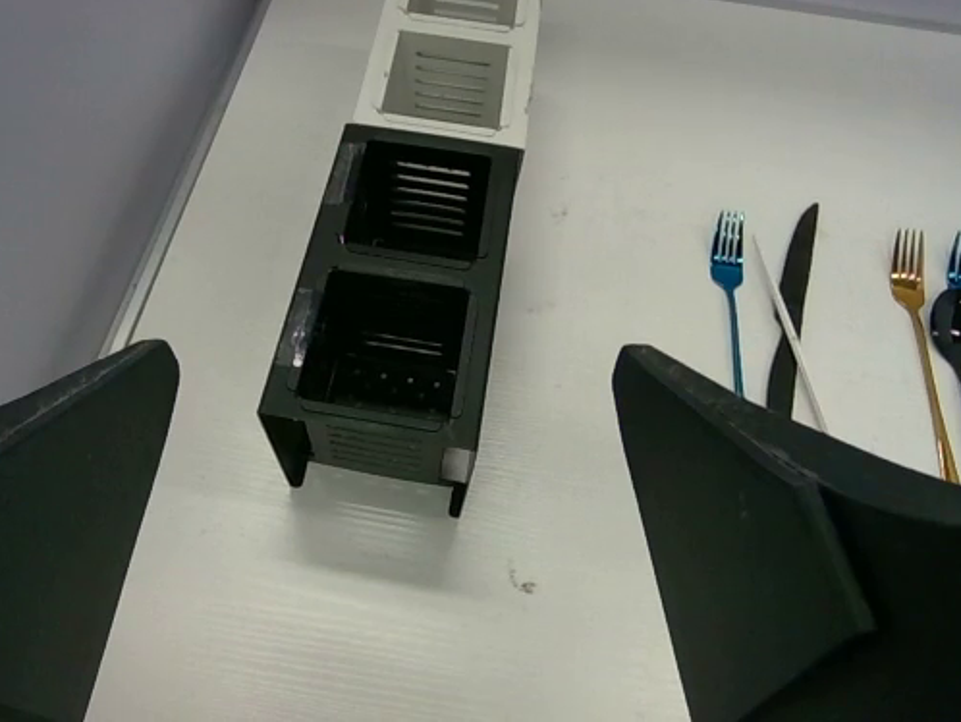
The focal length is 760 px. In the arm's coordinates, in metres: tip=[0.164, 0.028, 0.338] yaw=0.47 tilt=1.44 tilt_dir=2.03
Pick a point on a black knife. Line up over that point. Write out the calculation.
Black knife: pixel (780, 394)
Where the gripper would land: (398, 609)
Error right in the image ≈ 0.254 m
Error up in the image ≈ 0.133 m
Image right, in the arm's axes = (cos(yaw), sin(yaw)) = (cos(0.47), sin(0.47)) = (0.892, 0.453)
Image up, in the arm's axes = (-sin(yaw), cos(yaw)) = (-0.453, 0.892)
Move = error right * image right + error up * image up = 0.254 * (0.892, 0.453) + 0.133 * (-0.453, 0.892) = (0.166, 0.234) m
Goal = tip + move = (0.164, 0.028) + (0.166, 0.234) = (0.330, 0.262) m
Length of the move = sqrt(0.166^2 + 0.234^2) = 0.287 m
Lined up to begin with (within 0.02 m)? 0.287 >= 0.02, so no
